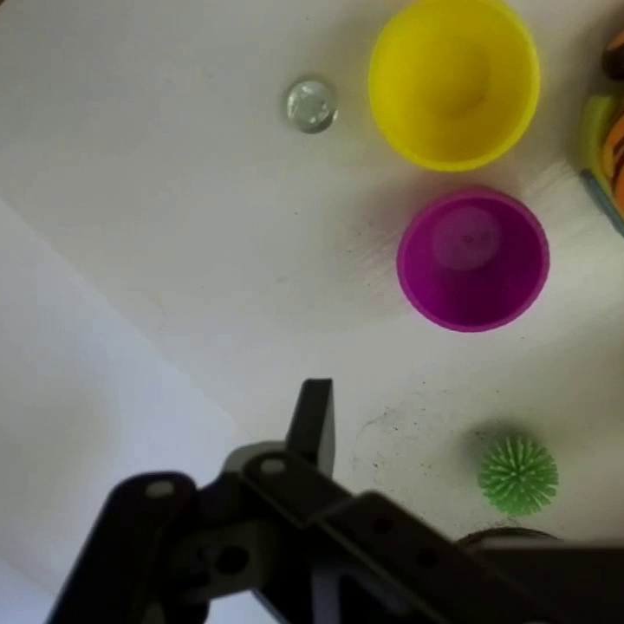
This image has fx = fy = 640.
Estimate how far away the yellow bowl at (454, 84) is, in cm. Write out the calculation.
Actual span ~ 6.1 cm
Edges: (368, 86), (539, 86)
Span in pixels = 539 - 368 = 171 px
Distance = focal length * actual span / span in pixels = 640 * 6.1 / 171 = 22.8 cm
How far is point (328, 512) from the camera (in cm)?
9.5
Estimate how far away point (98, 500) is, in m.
0.232
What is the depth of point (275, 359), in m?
0.318
